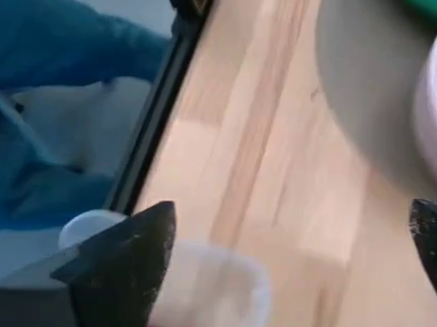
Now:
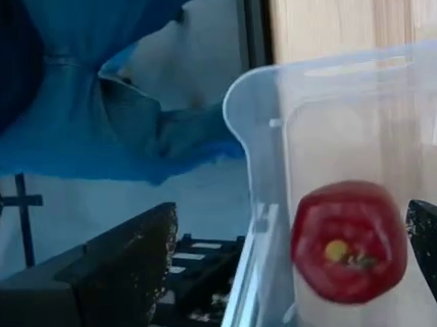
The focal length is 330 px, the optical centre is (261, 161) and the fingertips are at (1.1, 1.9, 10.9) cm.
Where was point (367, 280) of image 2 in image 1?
out of view
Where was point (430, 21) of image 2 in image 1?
[258, 215]
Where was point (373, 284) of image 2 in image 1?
out of view
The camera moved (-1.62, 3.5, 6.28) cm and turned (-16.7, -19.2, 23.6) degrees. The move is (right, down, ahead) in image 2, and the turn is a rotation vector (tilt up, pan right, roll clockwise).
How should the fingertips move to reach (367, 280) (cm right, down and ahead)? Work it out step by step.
In image 1: out of view, so can't triangulate
Estimated depth ≈ 16.4 cm
Right of the camera = (x − centre x) × depth / focal length = (367 − 261) × 16.4 / 330 = 5.3 cm
Down from the camera = (y − centre y) × depth / focal length = (280 − 161) × 16.4 / 330 = 5.9 cm
Offset = (right, down, depth) − fingertips = (5.3, 5.9, 16.4) − (1.1, 1.9, 10.9) = (4.2, 4.0, 5.5) cm
Between the fingers? no
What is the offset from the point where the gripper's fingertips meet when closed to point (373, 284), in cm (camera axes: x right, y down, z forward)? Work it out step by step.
In image 1: out of view, so can't triangulate
Estimated depth ≈ 16.4 cm
Right of the camera = (x − centre x) × depth / focal length = (373 − 261) × 16.4 / 330 = 5.6 cm
Down from the camera = (y − centre y) × depth / focal length = (284 − 161) × 16.4 / 330 = 6.1 cm
Offset = (right, down, depth) − fingertips = (5.6, 6.1, 16.4) − (1.1, 1.9, 10.9) = (4.5, 4.2, 5.5) cm
Between the fingers? no
